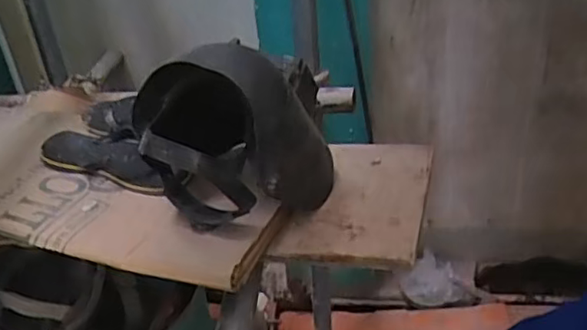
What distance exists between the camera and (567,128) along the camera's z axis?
1583 mm

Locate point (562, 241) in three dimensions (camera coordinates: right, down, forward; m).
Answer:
(0.783, 0.222, 1.778)

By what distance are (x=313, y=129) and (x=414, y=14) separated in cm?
76.3

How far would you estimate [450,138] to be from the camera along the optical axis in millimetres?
1578

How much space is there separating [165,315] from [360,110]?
654 millimetres

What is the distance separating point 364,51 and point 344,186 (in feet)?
1.974

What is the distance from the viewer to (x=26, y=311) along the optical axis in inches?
40.92

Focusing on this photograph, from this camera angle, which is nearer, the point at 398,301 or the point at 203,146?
the point at 203,146

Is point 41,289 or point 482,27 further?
point 482,27

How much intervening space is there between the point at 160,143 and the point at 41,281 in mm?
595

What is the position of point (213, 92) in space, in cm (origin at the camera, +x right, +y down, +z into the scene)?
(-9.6, -8.8, 74.1)

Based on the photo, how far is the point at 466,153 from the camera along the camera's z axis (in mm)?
1612

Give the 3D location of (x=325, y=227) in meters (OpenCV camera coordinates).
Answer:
(0.043, 0.085, 0.833)

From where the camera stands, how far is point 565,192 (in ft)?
5.557

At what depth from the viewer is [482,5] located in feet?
4.280

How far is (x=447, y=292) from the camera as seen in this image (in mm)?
1731

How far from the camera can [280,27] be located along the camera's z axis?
1.237 metres

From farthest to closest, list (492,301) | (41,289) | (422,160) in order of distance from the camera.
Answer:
(492,301), (41,289), (422,160)

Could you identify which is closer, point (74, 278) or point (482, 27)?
point (74, 278)

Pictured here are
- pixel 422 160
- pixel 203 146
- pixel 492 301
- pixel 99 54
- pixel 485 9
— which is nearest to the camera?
pixel 203 146

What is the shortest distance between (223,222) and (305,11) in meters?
0.545

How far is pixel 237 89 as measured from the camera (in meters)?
0.712

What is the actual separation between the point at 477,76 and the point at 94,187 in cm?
94.6
